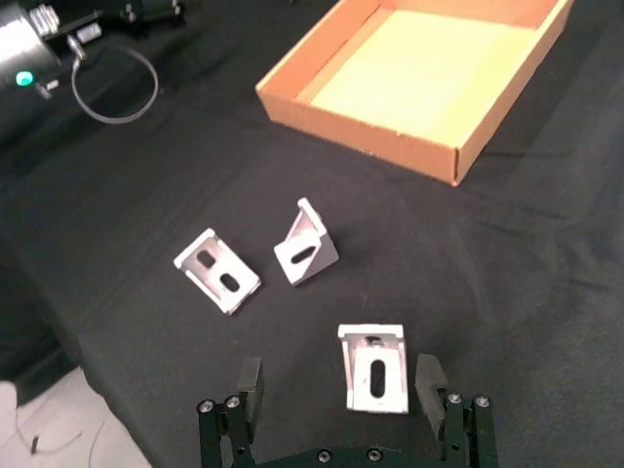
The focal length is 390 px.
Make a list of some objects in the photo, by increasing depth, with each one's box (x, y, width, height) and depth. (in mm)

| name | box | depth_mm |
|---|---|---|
| silver metal bracket | [338, 325, 71, 88] | 233 |
| silver metal bracket | [274, 198, 65, 88] | 294 |
| silver metal bracket | [174, 229, 87, 86] | 296 |
| orange cardboard box | [256, 0, 317, 185] | 358 |

